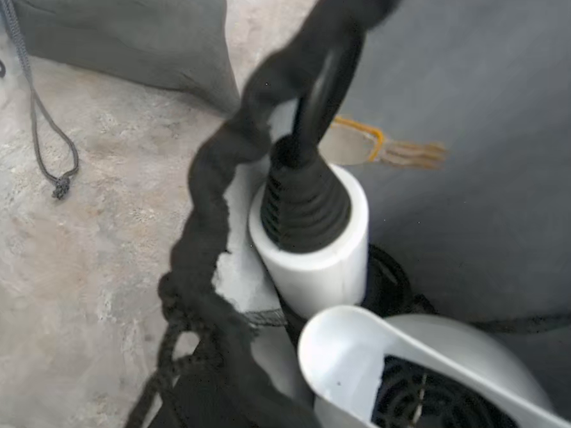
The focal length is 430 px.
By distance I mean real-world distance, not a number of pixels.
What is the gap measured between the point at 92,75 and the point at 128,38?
0.060 meters

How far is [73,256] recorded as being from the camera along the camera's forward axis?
0.819ft

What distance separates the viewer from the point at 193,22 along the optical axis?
13.17 inches

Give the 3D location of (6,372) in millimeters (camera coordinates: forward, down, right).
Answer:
(196, 78, -146)

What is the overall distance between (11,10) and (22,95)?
6.0 centimetres

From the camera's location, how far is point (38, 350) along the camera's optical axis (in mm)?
208

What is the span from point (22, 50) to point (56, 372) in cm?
23.7

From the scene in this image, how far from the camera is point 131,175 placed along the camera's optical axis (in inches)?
11.98

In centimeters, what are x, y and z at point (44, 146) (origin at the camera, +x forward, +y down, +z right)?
(29.5, -4.8, -18.2)

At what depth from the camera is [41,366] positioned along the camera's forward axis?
0.204 m

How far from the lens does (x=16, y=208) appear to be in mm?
255

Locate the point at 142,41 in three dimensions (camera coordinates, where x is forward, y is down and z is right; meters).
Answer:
(0.329, -0.128, -0.115)

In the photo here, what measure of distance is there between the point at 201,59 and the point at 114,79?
8.6 centimetres

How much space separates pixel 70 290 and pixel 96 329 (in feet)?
0.096

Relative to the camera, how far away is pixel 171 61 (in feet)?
1.118

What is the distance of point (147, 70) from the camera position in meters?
0.347

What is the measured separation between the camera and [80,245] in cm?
25.5
